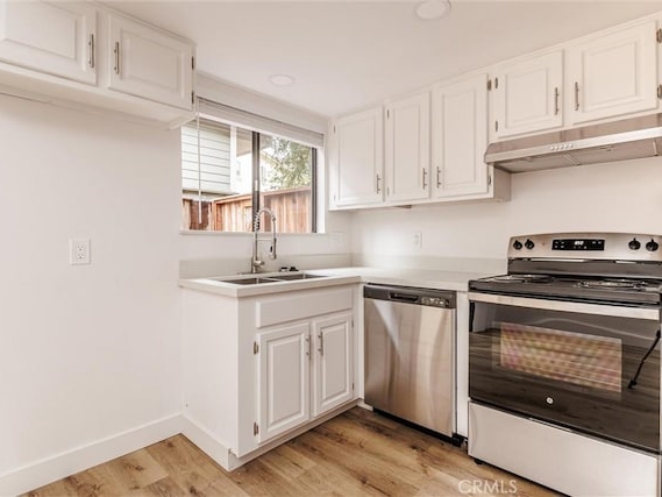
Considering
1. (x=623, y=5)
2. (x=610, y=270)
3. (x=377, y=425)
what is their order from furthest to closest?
(x=377, y=425)
(x=610, y=270)
(x=623, y=5)

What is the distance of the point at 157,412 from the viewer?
225 centimetres

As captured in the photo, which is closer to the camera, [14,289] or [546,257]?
[14,289]

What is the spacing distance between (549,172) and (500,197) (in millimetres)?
329

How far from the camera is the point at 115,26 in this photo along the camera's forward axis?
1768 mm

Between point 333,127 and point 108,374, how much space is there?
2.34 m

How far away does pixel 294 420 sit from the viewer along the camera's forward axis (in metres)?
2.13

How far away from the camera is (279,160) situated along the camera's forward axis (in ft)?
10.1

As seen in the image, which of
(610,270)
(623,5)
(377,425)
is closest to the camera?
(623,5)

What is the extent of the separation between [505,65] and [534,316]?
144 centimetres

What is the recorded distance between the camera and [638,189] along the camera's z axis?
77.9 inches

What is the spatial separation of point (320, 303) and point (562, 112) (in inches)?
66.5

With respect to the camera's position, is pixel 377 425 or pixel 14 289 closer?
pixel 14 289

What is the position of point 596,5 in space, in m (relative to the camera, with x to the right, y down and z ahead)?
(1.20, -1.10, 1.66)

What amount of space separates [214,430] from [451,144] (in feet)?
7.15

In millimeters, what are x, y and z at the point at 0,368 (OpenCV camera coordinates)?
(-1469, 534, 1747)

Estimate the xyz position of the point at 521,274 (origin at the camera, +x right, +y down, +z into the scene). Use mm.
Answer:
(1171, 156, 2264)

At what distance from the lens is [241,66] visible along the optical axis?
7.53 feet

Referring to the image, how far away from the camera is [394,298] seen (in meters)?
2.32

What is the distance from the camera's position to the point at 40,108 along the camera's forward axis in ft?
6.02

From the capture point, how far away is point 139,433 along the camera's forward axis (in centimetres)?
216

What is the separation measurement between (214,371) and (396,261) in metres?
1.66
